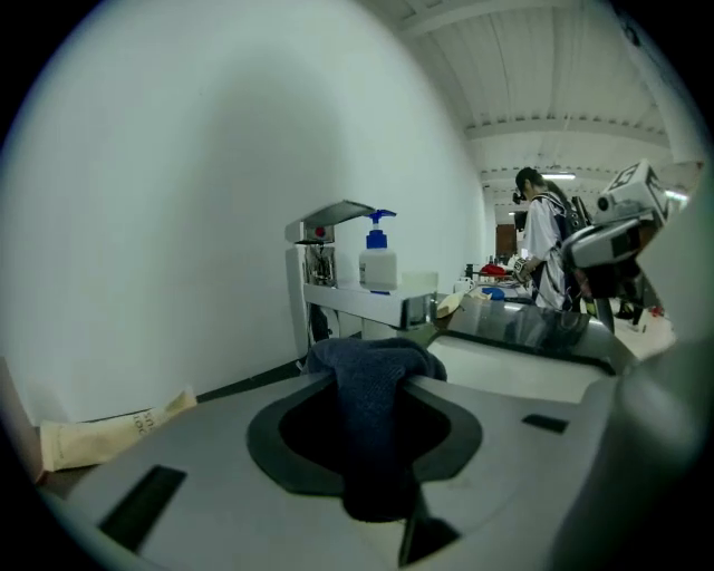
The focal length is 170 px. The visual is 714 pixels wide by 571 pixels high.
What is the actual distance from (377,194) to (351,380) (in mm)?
383

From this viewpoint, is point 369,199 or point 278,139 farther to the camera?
point 369,199

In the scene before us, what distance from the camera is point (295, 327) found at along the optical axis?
0.182m

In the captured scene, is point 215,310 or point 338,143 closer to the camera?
point 215,310

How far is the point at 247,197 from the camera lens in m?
0.171

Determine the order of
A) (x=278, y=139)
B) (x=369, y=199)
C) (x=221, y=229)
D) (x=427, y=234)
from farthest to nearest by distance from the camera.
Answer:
1. (x=427, y=234)
2. (x=369, y=199)
3. (x=278, y=139)
4. (x=221, y=229)

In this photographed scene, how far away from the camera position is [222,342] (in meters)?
0.164

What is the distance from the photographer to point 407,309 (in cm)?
8.4

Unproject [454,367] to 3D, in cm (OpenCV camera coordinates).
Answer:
(13.3, 11.4, 20.4)

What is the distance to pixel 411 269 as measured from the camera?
0.501 m

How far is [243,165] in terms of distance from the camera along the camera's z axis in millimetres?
158

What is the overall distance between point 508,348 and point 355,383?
0.289m

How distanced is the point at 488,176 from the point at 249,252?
4.680 m

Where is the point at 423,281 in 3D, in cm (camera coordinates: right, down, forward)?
(12.6, -0.9, 32.0)

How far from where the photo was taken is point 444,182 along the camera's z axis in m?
0.748

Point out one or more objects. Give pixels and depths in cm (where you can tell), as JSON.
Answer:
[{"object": "faucet", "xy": [328, 268], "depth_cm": 16.7}, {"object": "cloth", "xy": [374, 436]}]

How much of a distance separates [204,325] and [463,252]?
1397 mm

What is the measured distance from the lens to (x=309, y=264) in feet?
0.509
